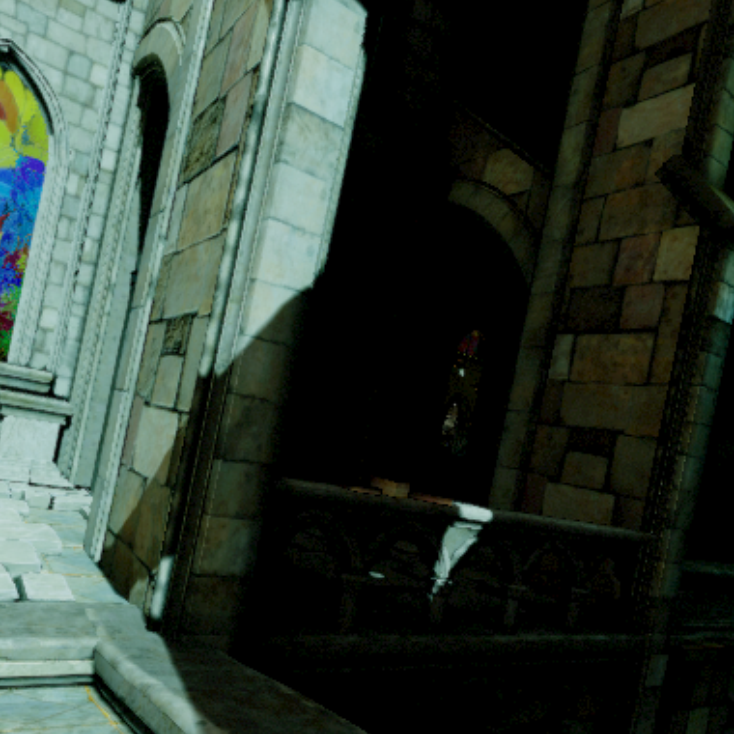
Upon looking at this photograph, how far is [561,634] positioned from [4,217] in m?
16.2

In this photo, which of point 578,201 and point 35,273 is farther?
point 578,201

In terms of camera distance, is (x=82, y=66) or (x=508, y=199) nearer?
(x=82, y=66)

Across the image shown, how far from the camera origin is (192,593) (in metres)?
4.13

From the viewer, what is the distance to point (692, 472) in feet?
25.5

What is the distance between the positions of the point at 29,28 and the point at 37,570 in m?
8.01

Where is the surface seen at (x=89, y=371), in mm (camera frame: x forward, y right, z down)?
(8897, -4167, 92)

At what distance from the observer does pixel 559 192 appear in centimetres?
995

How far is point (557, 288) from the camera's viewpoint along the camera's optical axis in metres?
9.57

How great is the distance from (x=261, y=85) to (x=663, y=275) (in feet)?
19.4

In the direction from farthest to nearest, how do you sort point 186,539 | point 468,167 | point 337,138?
point 468,167 > point 337,138 > point 186,539

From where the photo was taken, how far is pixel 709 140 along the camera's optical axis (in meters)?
8.48

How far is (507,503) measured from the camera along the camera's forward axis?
30.4 feet

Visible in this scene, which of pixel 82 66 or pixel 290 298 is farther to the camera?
pixel 82 66

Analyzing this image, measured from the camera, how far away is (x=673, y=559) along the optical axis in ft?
25.0

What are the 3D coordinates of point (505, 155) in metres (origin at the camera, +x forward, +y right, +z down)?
(11.28, 2.29, -3.56)

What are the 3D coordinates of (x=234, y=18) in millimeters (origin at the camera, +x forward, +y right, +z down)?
(5658, -1200, -3043)

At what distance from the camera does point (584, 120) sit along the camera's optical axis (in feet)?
32.5

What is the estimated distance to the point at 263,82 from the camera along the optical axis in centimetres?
457

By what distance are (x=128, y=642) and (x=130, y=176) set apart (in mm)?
7392

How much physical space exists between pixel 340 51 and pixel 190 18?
350 cm

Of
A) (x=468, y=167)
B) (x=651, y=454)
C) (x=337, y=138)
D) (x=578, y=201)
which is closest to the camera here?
(x=337, y=138)

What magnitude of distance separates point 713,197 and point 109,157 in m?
8.24
